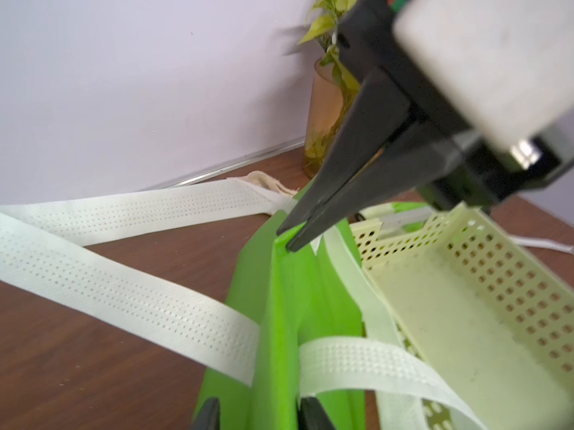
Looking at the image, does the pale green perforated basket at column 543, row 366 sit to the right of the end effector? (yes/no)
Yes.
what is distance of the pale green perforated basket at column 543, row 366 to the camera
I'd say 12.6 in.
